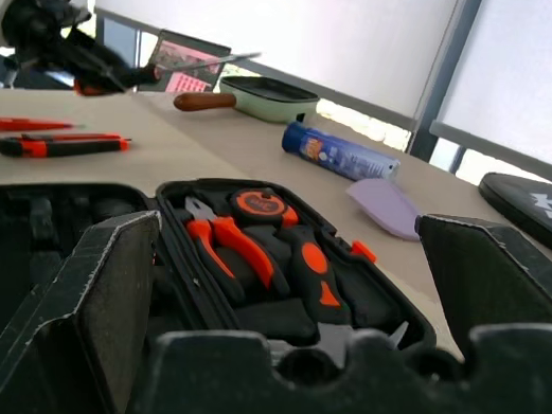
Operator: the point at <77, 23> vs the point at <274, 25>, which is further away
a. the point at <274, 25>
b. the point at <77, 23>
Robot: a. the point at <274, 25>
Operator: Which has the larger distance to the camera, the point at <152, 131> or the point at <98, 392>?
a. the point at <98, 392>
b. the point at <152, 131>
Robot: b. the point at <152, 131>
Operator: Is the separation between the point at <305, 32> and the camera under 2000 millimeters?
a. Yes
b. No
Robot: a. Yes
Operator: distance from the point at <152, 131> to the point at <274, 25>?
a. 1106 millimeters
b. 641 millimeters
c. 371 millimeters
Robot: b. 641 millimeters
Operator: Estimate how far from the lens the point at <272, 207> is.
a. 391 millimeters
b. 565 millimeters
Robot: a. 391 millimeters
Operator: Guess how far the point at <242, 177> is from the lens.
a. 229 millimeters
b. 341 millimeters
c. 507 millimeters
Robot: c. 507 millimeters
